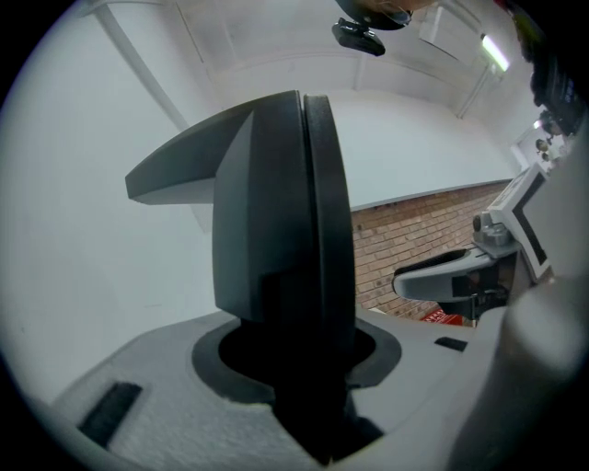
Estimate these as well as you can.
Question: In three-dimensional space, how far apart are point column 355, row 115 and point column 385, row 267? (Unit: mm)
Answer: ~1438 millimetres

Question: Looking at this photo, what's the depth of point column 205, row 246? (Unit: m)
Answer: ~0.806 metres

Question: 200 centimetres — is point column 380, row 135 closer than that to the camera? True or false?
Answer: true

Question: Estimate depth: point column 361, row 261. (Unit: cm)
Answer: ~87.9 centimetres

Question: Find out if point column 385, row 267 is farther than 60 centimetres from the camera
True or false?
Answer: true

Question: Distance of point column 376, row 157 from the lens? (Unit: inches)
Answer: ~35.9 inches

